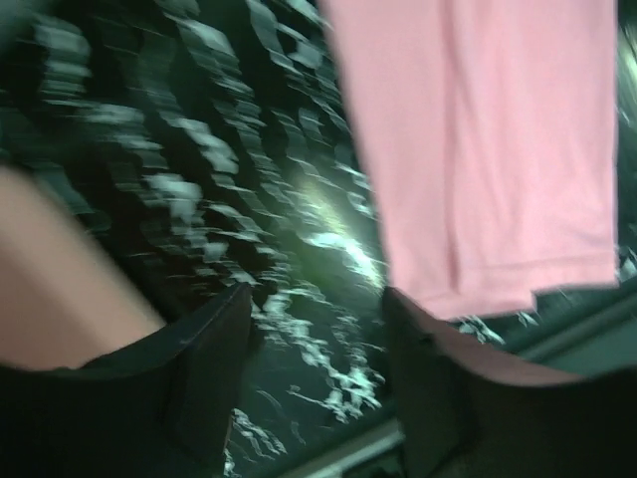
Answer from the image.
Prompt: How much left-right adjustment before the fingers are lined up with the pink cloth @ (481, 100)? [centimeters] Number only. Count right as positive.
Response: +12.3

Prompt: Is the gripper going to be short of the pink cloth @ (481, 100) even after moving 10 cm in the direction it points? Reply YES or NO.
Response: YES

